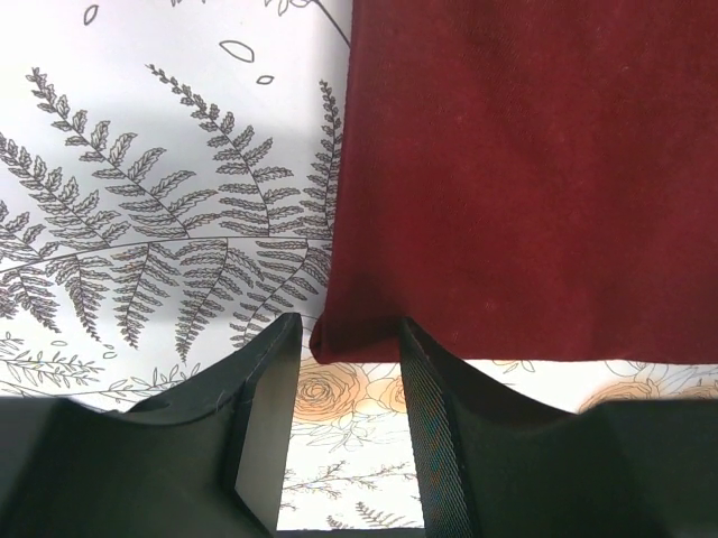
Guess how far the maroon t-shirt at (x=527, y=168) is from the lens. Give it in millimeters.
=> Around 125 millimeters.
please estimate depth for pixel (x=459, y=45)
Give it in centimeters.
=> About 10.6 centimeters from the camera.
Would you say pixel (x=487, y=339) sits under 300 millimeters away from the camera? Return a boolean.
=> True
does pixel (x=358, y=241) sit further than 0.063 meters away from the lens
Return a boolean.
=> True
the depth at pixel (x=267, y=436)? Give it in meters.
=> 0.094 meters.
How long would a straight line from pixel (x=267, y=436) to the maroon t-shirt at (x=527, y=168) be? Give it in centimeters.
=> Somewhere around 9.9 centimeters.
